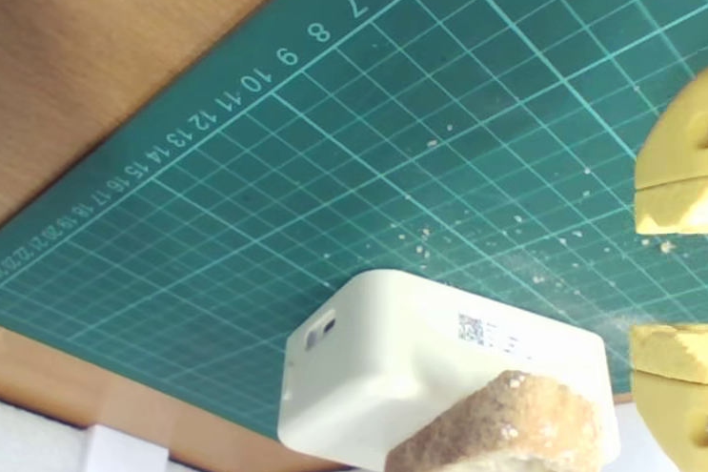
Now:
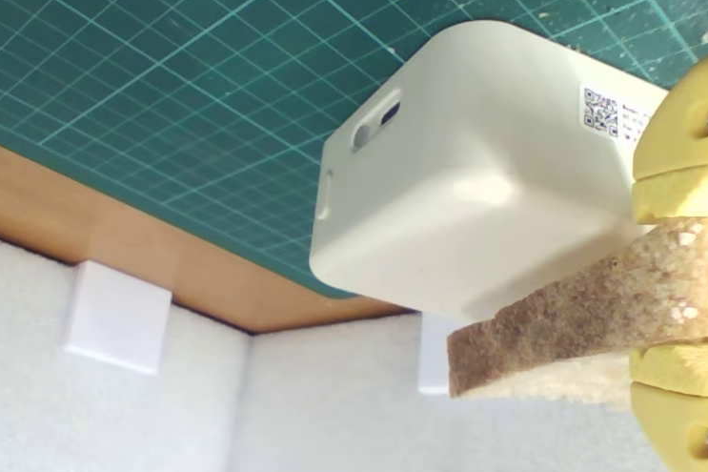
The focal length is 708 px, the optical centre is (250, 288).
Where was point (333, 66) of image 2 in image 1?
[288, 292]
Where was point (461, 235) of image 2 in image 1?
[381, 415]
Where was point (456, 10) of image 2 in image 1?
[365, 263]
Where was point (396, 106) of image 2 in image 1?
[333, 321]
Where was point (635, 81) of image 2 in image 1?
[495, 304]
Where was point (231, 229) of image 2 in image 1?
[218, 399]
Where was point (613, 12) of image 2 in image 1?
[468, 265]
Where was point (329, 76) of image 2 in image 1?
[286, 298]
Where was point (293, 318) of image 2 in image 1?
[276, 470]
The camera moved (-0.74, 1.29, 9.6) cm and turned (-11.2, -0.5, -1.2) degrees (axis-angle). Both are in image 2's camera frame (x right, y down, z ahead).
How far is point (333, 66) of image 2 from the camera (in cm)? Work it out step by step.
Match in image 1: (288, 292)
Lens distortion: small
Corrected for the turn = (288, 292) rotated by (11.2, 0.5, 1.2) degrees = (296, 153)
Parallax in y = 153 − 66 = 87 px
Pixels from centre = 153 − 288 = -135 px
Depth = (focal length × move down − pixels from centre × move ahead) / parallax = (708 × 1.29 − (-135) × 9.6) / 87 = (913.32 − (-1296)) / 87 = 2209.32 / 87 = 25.4 cm
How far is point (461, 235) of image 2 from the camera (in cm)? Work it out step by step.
Match in image 1: (381, 415)
Lens distortion: small
Corrected for the turn = (381, 415) rotated by (11.2, 0.5, 1.2) degrees = (384, 278)
Parallax in x = 384 − 461 = -77 px
Pixels from centre = 384 − 250 = 134 px
Depth = (focal length × move right − pixels from centre × move ahead) / parallax = (708 × (-0.74) − 134 × 9.6) / (-77) = (-523.92 − 1286.4) / (-77) = -1810.32 / (-77) = 23.5 cm
